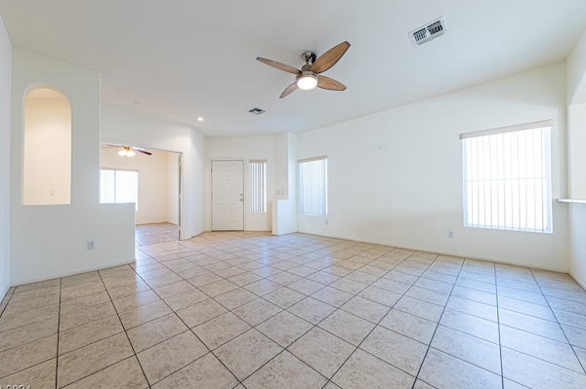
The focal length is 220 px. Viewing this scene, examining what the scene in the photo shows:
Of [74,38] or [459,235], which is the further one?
[459,235]

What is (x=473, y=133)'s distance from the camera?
3.65 m

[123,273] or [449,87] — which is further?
[449,87]

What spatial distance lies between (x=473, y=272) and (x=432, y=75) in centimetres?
288

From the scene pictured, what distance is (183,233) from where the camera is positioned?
5.35 m

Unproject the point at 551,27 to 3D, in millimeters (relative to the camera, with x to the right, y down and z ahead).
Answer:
(2759, -1787, 2402)

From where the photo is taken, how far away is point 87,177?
119 inches

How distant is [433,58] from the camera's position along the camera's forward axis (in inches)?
114

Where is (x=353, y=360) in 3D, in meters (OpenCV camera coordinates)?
(0.40, 1.11, 1.48)

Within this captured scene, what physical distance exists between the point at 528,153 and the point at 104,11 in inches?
217

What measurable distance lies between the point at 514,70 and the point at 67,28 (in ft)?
18.5

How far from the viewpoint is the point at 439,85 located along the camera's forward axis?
358 cm

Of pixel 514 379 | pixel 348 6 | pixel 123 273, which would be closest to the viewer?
pixel 514 379

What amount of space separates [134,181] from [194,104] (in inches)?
213

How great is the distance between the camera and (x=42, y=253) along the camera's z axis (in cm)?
272

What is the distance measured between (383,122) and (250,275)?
3982 millimetres

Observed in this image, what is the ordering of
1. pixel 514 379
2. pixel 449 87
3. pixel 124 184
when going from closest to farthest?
pixel 514 379 < pixel 449 87 < pixel 124 184

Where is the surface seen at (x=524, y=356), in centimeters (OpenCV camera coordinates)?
(158, 111, 154)

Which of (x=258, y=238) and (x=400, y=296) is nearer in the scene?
(x=400, y=296)

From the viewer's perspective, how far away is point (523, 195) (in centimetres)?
332

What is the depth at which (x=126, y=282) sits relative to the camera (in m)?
2.73

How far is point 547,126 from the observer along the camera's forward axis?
10.2 ft

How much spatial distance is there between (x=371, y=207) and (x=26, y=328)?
5.05m
